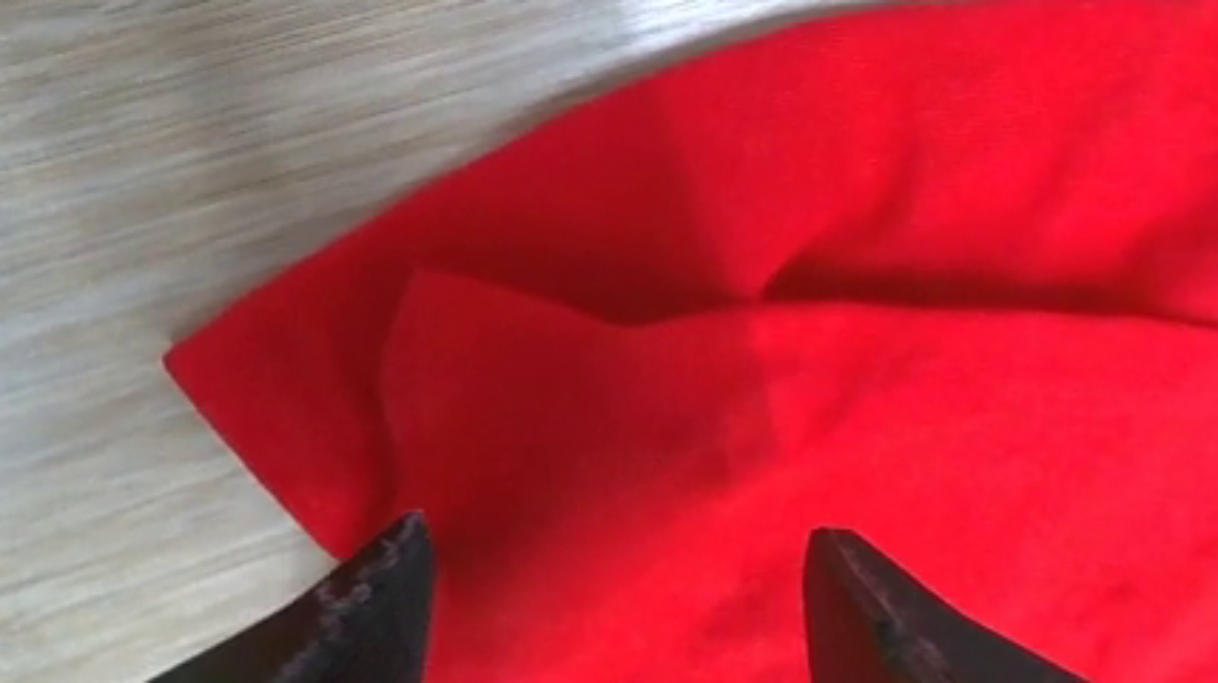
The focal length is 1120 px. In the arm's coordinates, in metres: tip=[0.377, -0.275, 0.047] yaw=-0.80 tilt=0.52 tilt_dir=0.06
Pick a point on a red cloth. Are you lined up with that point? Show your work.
Red cloth: at (1134, 305)
Going straight down, the gripper lands at: (572, 456)
Offset right in the picture ~ 0.107 m
Offset up in the picture ~ 0.008 m
Picture right, in the arm's axes = (cos(yaw), sin(yaw)) = (cos(-0.80), sin(-0.80)) = (0.697, -0.717)
Picture up, in the arm's axes = (-sin(yaw), cos(yaw)) = (0.717, 0.697)
Move = offset right * picture right + offset up * picture up = 0.107 * (0.697, -0.717) + 0.008 * (0.717, 0.697) = (0.080, -0.071) m
Target = tip + move = (0.377, -0.275) + (0.080, -0.071) = (0.457, -0.346) m
Length of the move = sqrt(0.080**2 + (-0.071)**2) = 0.107 m
Lined up (within 0.02 m)? 0.107 >= 0.02, so no
